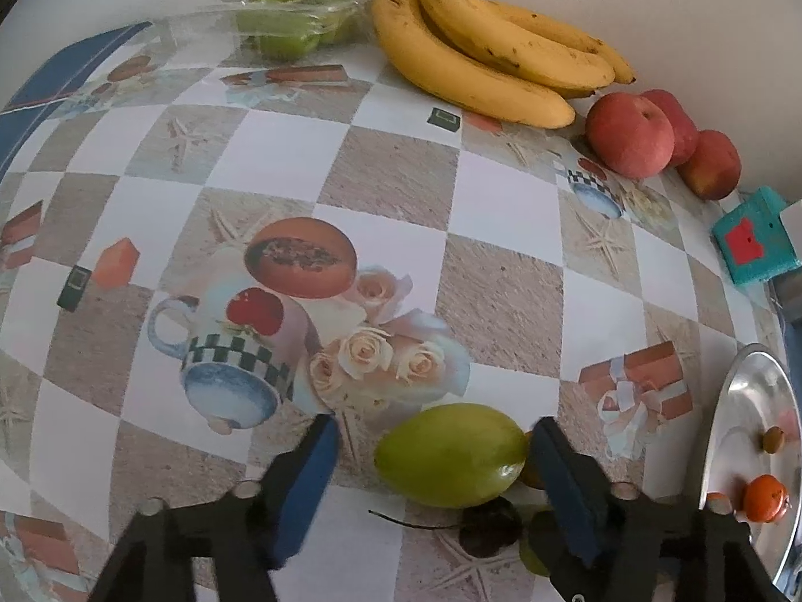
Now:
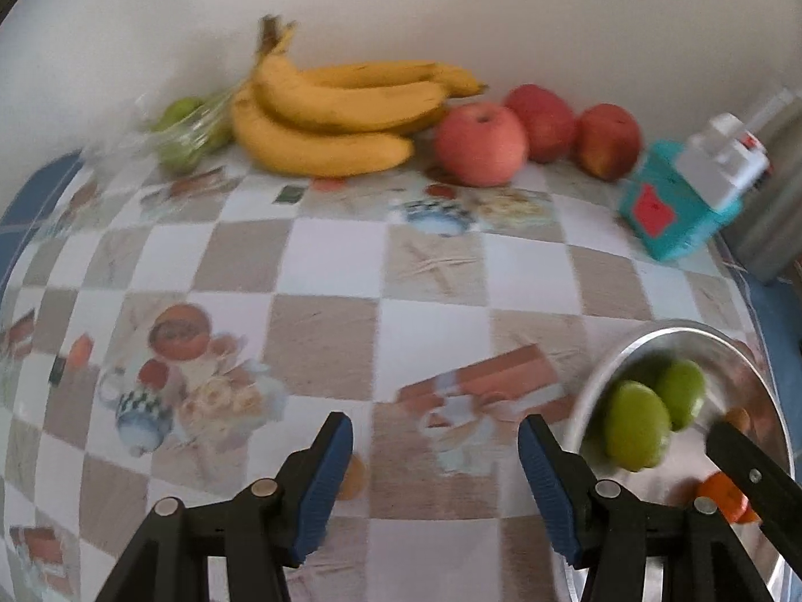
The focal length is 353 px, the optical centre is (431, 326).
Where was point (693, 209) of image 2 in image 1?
[781, 255]
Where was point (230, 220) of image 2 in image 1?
[371, 128]
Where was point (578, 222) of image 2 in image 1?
[690, 234]
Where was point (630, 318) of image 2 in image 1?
[724, 333]
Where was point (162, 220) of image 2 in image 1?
[263, 106]
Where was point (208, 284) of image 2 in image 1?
[348, 201]
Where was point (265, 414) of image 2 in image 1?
[443, 384]
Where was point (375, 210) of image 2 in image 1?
[542, 168]
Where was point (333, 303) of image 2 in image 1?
[517, 261]
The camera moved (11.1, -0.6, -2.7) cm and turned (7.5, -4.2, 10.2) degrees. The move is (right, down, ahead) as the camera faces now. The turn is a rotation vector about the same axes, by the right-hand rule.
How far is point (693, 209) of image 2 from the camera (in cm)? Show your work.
Same point in image 1: (781, 255)
Lens distortion: too large to triangulate
Depth by eye ≈ 20.5 cm
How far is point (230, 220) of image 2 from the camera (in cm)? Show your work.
Same point in image 1: (371, 128)
Lens distortion: too large to triangulate
Depth by eye ≈ 22.5 cm
